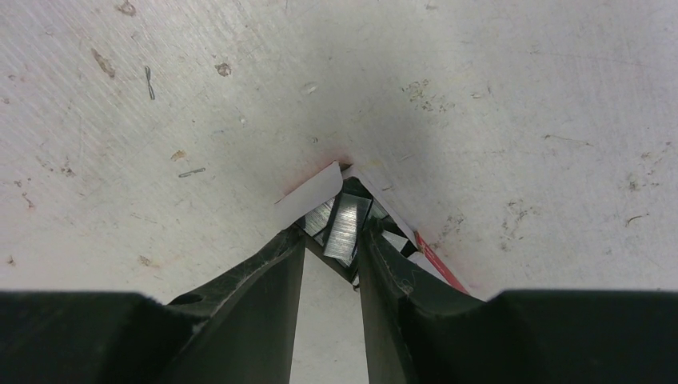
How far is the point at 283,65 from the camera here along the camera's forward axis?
0.129 metres

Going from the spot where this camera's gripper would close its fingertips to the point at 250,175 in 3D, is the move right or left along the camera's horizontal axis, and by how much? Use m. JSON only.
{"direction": "left", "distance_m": 0.034}

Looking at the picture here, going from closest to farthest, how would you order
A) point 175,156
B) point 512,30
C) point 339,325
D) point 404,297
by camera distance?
point 404,297 → point 512,30 → point 175,156 → point 339,325

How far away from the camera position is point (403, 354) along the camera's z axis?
0.061 metres

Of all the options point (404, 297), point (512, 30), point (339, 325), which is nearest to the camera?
point (404, 297)

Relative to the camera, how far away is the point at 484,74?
130mm

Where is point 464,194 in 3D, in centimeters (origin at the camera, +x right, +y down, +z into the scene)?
(5.7, 0.1, 15.5)

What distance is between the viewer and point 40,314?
0.104ft

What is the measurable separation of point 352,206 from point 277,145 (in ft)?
0.134

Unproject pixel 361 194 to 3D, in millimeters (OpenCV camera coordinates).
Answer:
(11, 1, 146)

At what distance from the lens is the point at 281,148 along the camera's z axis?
0.476 feet

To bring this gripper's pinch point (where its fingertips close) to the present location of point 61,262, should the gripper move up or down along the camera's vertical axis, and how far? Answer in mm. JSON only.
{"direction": "down", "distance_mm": 19}

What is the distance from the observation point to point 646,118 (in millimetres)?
137

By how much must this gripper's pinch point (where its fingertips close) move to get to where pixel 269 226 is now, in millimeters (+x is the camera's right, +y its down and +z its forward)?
(-29, -1, 15)

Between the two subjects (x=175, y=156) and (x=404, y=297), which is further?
(x=175, y=156)

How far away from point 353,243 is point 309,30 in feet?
0.286

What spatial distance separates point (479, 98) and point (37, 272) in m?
0.232

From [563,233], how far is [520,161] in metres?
0.048

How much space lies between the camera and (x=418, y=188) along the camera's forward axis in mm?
154

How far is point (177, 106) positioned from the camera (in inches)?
5.39

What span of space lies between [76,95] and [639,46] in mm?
213

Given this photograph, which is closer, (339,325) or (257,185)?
(257,185)

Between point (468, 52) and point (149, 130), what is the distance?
0.128m

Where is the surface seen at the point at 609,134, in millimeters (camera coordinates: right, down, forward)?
(112, -23, 140)

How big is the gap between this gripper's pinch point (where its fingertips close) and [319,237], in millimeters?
6

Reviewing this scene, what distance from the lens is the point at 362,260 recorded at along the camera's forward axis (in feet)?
0.437

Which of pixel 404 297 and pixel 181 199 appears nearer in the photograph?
pixel 404 297
